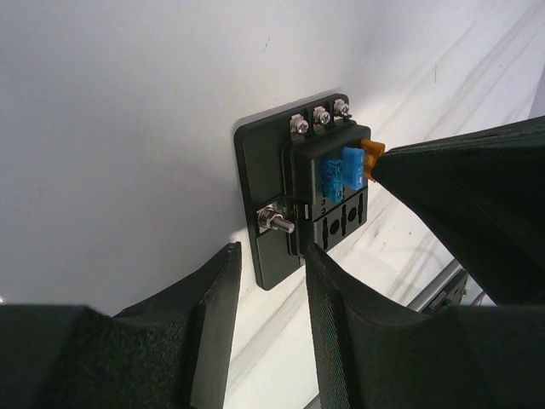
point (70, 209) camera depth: 0.099m.
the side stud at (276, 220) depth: 0.147m.
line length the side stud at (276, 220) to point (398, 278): 0.219m.
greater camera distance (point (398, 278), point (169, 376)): Point (398, 278).
